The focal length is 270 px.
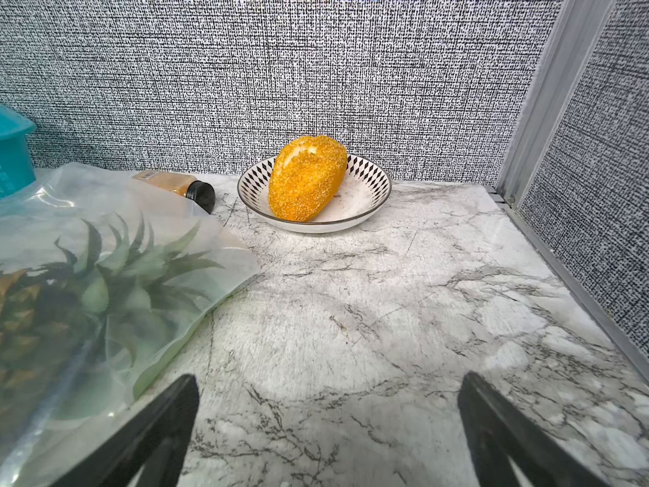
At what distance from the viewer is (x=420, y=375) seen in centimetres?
20.8

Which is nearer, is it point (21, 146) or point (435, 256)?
point (435, 256)

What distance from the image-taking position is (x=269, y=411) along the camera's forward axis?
19.1 centimetres

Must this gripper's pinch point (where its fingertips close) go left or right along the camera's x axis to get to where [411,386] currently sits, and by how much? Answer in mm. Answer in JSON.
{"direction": "right", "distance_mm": 62}

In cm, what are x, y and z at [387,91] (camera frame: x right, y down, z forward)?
(9.4, -21.0, 39.6)

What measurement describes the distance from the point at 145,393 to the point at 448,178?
0.46 m

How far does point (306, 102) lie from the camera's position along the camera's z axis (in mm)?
416

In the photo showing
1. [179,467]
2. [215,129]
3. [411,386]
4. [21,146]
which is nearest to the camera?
[179,467]

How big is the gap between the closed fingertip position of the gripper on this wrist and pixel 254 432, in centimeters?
11.9

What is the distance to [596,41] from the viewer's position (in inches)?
13.00

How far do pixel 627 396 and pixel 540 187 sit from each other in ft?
1.04

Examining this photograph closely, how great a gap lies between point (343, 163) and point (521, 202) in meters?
0.33

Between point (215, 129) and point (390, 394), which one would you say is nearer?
point (390, 394)

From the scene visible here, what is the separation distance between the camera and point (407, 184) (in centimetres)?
45.7

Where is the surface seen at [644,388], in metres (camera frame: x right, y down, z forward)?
(0.235, 0.099, 0.198)

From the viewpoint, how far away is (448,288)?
0.894 feet

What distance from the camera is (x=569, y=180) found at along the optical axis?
14.90 inches

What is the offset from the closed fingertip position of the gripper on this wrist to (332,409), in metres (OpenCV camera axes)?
(0.003, 0.059, 0.095)

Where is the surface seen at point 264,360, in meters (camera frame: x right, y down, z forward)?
(-0.048, 0.086, 0.219)

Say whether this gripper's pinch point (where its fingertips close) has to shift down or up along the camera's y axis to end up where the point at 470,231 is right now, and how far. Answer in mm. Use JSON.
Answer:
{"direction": "up", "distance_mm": 64}

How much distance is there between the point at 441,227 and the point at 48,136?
2.249ft

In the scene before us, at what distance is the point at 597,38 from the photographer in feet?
1.09

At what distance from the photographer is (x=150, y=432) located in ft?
0.24

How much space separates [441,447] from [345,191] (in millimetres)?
314

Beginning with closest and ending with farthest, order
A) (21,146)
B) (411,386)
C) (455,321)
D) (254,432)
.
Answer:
1. (254,432)
2. (411,386)
3. (455,321)
4. (21,146)

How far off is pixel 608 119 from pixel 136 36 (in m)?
0.66
